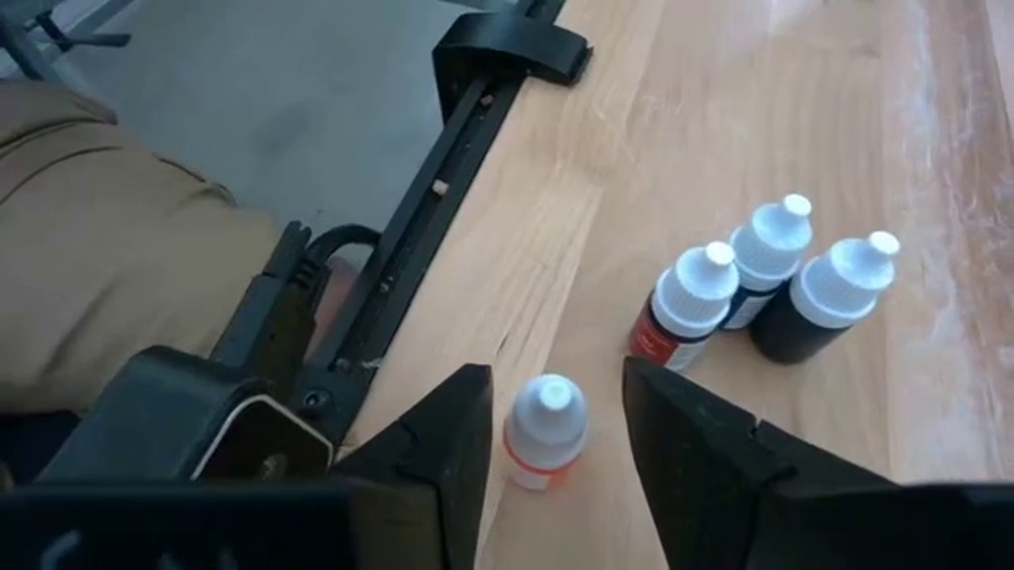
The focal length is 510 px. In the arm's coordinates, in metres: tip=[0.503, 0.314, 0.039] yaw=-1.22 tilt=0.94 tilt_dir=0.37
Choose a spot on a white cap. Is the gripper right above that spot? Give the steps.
White cap: at (545, 431)
Where the gripper would land: (552, 425)
Error right in the picture ≈ -0.004 m
Error up in the picture ≈ -0.014 m
Picture right, in the arm's axes = (cos(yaw), sin(yaw)) = (cos(-1.22), sin(-1.22)) = (0.344, -0.939)
Picture up, in the arm's axes = (-sin(yaw), cos(yaw)) = (0.939, 0.344)
Move = error right · picture right + error up · picture up = -0.004 · (0.344, -0.939) + (-0.014) · (0.939, 0.344) = (-0.015, -0.001) m
New position = tip + move = (0.503, 0.314) + (-0.015, -0.001) = (0.488, 0.313) m
Length of the move = √((-0.015)² + (-0.001)²) = 0.015 m
Lined up (within 0.02 m)? 0.015 < 0.02, so yes
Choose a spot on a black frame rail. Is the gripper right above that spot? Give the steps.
Black frame rail: at (460, 160)
Where the gripper would land: (552, 425)
Error right in the picture ≈ -0.029 m
Error up in the picture ≈ 0.097 m
Picture right, in the arm's axes = (cos(yaw), sin(yaw)) = (cos(-1.22), sin(-1.22)) = (0.344, -0.939)
Picture up, in the arm's axes = (-sin(yaw), cos(yaw)) = (0.939, 0.344)
Move = error right · picture right + error up · picture up = -0.029 · (0.344, -0.939) + 0.097 · (0.939, 0.344) = (0.081, 0.061) m
New position = tip + move = (0.503, 0.314) + (0.081, 0.061) = (0.584, 0.375) m
Length of the move = √(0.081² + 0.061²) = 0.101 m
Lined up (within 0.02 m)? 0.101 ≥ 0.02, so no
